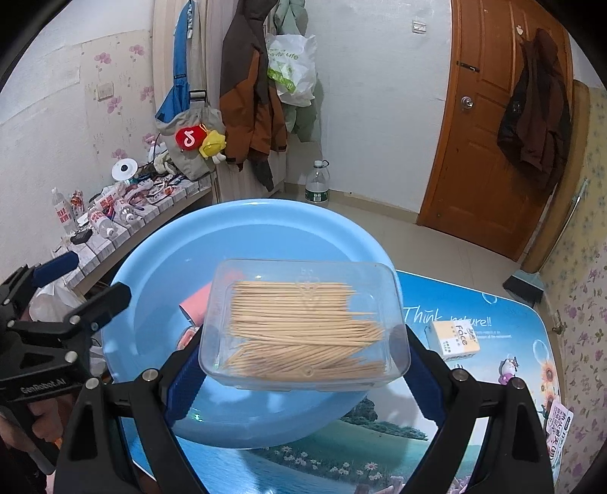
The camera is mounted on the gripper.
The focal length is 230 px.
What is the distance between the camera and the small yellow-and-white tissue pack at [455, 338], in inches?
About 8.4 inches
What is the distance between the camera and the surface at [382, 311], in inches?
About 4.0 inches
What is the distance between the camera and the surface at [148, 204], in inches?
About 28.9 inches
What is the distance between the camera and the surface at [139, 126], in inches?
About 32.3 inches
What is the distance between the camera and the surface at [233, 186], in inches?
About 44.3 inches
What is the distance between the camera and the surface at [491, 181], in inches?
About 40.7 inches
